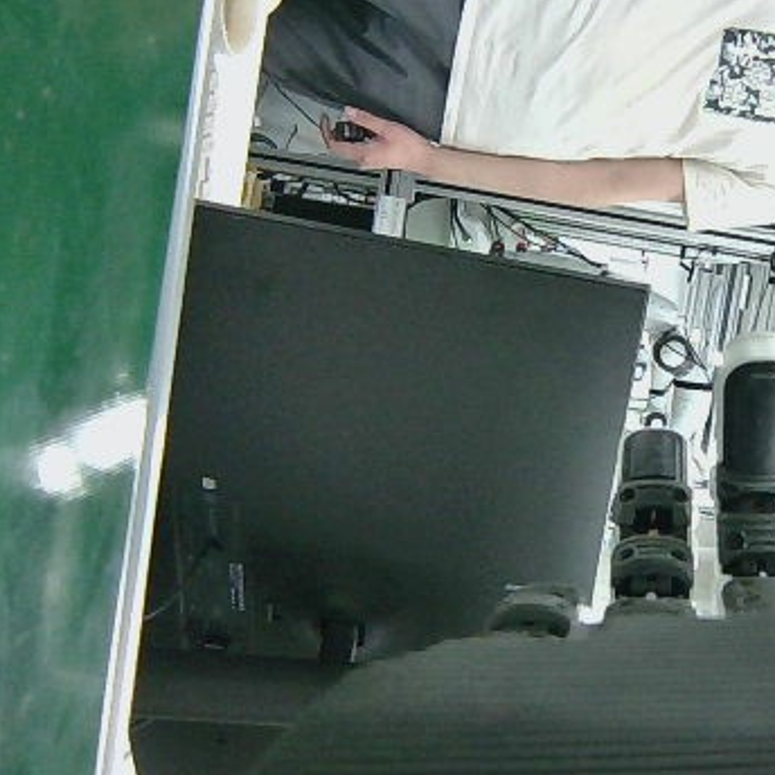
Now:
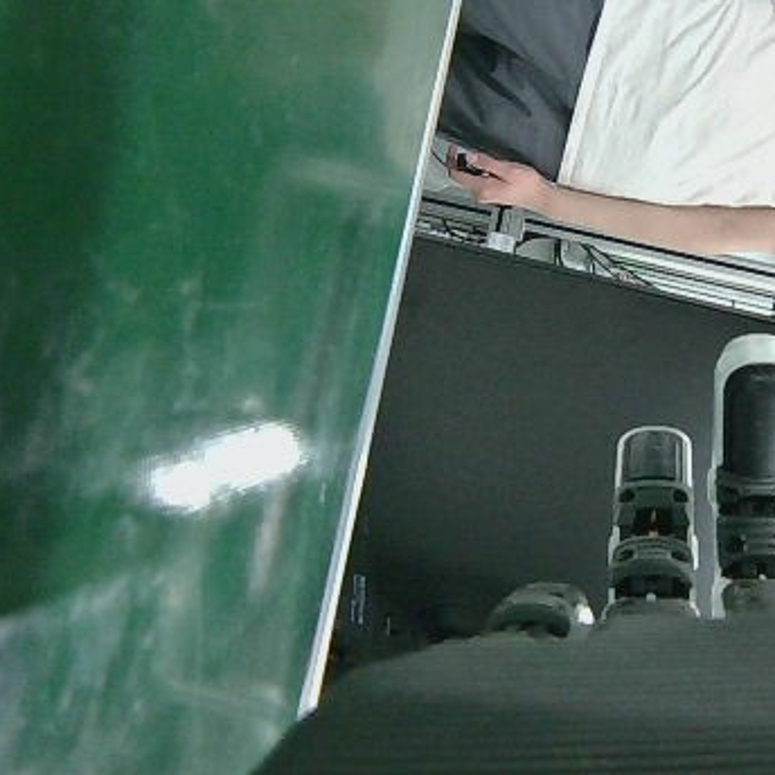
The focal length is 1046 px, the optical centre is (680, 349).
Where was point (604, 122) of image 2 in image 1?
[484, 80]
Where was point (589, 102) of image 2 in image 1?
[466, 60]
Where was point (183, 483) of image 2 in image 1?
out of view
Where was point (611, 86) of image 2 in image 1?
[488, 43]
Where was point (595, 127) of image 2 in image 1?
[475, 85]
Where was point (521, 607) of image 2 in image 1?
on the gripper
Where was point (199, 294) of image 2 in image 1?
out of view
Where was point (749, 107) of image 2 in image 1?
[629, 58]
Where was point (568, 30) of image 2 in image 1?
out of view
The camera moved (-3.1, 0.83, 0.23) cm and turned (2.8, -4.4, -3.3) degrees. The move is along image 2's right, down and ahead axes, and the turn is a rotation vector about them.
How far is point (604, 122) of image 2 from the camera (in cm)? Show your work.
In image 1: (484, 80)
Lens distortion: small
Without the rotation = (484, 80) rotated by (-2.8, 4.4, 3.3) degrees = (582, 128)
Parallax in x = 582 − 604 = -22 px
Pixels from centre = 582 − 680 = -98 px
Depth = (focal length × move right − pixels from centre × move ahead) ÷ parallax = (1046 × (-3.1) − (-98) × 0.23) ÷ (-22) = (-3242.6 − (-22.54)) ÷ (-22) = -3220.06 ÷ (-22) = 146.4 cm
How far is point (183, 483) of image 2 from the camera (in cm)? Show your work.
In image 1: out of view, so can't triangulate
Depth ≈ 15.4 cm
